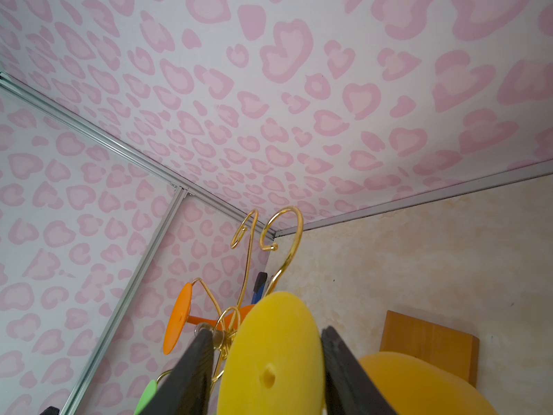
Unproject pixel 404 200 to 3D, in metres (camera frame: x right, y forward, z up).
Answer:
(0.277, 0.523, 0.015)

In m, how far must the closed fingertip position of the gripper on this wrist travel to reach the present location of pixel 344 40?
0.356

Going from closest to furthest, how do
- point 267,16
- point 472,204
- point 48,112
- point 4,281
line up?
point 267,16 → point 472,204 → point 4,281 → point 48,112

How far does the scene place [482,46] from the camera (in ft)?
0.917

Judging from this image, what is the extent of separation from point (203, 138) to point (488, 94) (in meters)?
0.546

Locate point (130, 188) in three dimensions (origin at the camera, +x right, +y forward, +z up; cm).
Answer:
(-48.6, 74.6, 6.0)

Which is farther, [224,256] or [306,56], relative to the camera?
[224,256]

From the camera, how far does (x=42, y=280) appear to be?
0.594 m

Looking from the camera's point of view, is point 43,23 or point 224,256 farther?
point 224,256

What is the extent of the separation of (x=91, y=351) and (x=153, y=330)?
160mm

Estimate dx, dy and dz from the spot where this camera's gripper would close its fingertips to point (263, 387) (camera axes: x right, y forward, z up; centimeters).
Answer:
(0.2, -1.6, -0.6)

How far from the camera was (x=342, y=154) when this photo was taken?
489 millimetres

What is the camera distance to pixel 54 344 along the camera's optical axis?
1.913 feet

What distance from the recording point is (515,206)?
35.5 centimetres

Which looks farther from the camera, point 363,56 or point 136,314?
point 136,314

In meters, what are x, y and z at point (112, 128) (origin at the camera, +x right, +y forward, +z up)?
(-0.505, 0.687, 0.228)

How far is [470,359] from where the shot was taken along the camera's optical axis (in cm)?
30.1

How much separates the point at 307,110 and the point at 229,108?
169 millimetres

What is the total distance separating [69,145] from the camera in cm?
67.7

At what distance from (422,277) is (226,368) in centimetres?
42.5

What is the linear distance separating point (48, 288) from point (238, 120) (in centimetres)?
66.8

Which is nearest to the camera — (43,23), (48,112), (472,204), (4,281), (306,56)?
(306,56)

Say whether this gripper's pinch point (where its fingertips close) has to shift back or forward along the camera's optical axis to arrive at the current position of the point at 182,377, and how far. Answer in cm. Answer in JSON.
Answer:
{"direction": "back", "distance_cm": 2.7}

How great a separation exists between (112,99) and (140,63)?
19.1 centimetres

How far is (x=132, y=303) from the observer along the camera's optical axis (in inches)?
27.29

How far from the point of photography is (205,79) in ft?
1.448

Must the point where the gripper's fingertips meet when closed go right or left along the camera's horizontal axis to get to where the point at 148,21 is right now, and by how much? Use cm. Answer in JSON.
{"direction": "left", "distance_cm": 21.0}
